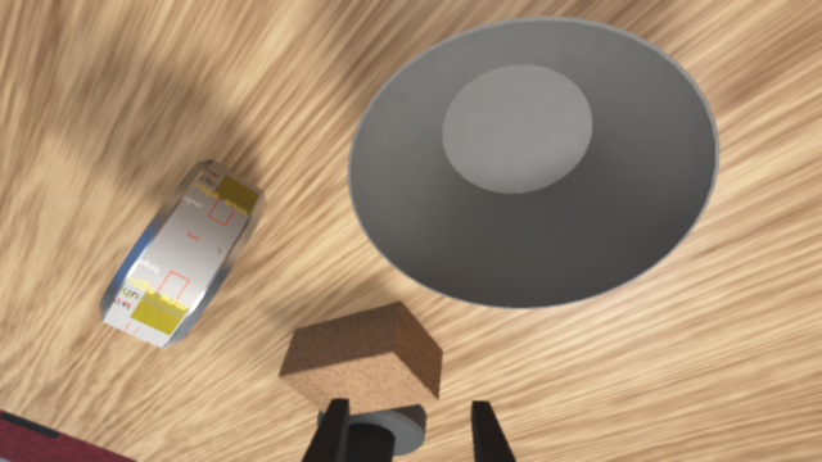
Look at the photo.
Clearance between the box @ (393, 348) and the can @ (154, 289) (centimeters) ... 7.9 centimeters
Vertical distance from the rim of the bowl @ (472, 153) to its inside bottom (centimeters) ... 4.4 centimeters
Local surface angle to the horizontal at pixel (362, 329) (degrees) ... 90°
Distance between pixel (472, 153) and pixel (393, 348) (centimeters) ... 12.2 centimeters
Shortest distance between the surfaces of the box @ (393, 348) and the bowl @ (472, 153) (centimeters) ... 7.0 centimeters
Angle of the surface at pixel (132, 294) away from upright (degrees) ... 70°
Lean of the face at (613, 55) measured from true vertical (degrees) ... 35°
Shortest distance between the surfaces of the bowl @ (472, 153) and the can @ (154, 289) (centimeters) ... 4.8 centimeters
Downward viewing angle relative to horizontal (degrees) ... 47°
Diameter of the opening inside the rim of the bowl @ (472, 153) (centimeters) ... 12.5 centimeters
